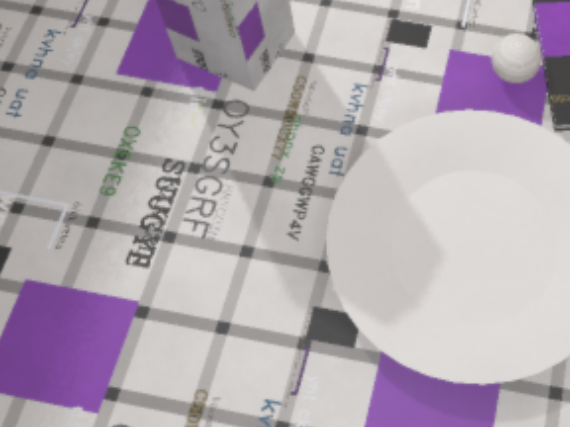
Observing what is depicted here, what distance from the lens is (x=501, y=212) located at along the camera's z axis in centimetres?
68.9

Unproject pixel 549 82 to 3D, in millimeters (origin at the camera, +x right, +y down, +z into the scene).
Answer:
(212, -106, 726)

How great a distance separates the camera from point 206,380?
2.187 ft

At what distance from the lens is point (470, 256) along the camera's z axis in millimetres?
677

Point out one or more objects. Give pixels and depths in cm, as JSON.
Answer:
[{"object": "ball", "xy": [515, 58], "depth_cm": 70.9}, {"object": "plate", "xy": [475, 246], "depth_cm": 68.0}]

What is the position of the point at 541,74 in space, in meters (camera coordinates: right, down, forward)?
(0.210, -0.114, 0.742)

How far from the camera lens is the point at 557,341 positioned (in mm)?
630

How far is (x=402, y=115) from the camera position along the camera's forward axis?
2.428 feet

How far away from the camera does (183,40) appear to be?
2.474 ft

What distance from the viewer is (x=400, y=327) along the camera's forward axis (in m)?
0.652

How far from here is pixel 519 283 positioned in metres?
0.663
